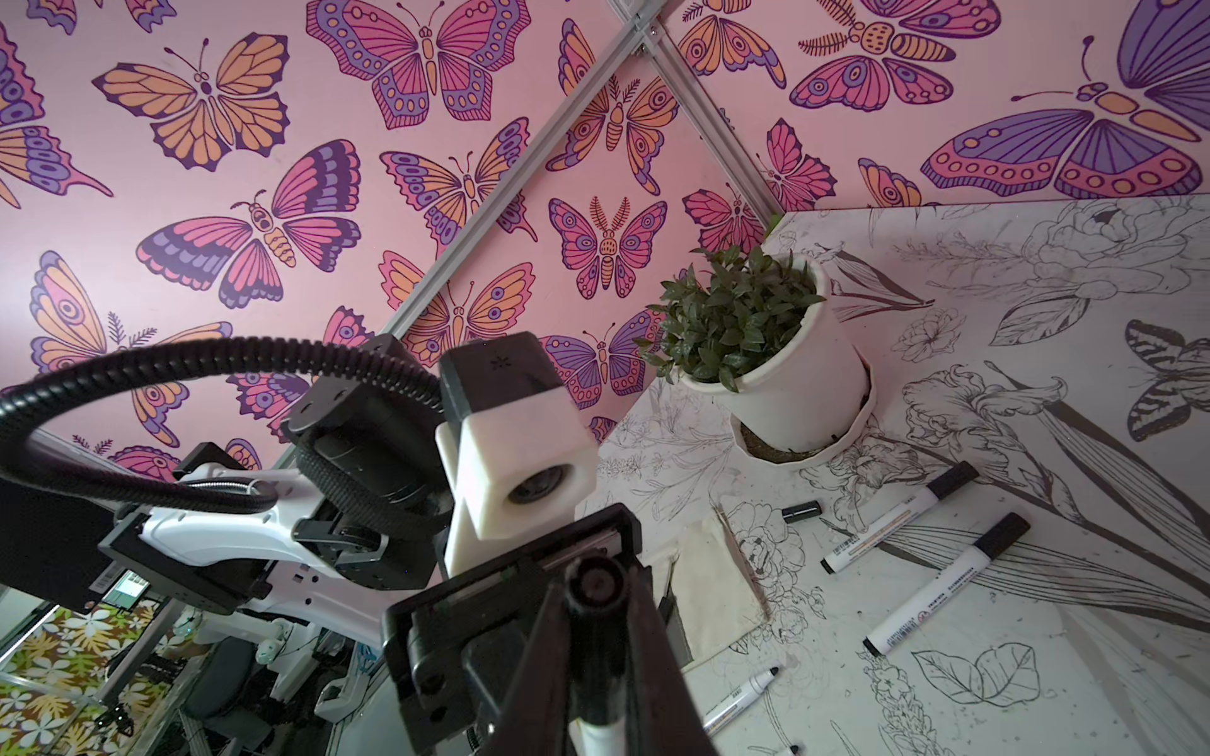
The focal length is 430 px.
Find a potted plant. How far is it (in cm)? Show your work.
Location: (754, 344)
Edges: (675, 280), (865, 400)
Span in the image = √((865 - 675)² + (400 - 280)²) = 225 px
Physical span ≈ 22.2 cm
Distance from the camera = focal length × physical span / span in the image = 430 × 22.2 / 225 = 42.4 cm
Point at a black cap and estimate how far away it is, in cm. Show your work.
Location: (1010, 528)
Edges: (983, 552), (1023, 518)
Span in the image = √((1023 - 983)² + (552 - 518)²) = 52 px
Physical span ≈ 3.5 cm
Distance from the camera = focal length × physical span / span in the image = 430 × 3.5 / 52 = 28.9 cm
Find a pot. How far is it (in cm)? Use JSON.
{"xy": [796, 402], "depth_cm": 40.5}
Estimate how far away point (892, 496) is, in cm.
37.4
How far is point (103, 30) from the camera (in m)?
0.521
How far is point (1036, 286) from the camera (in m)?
0.385
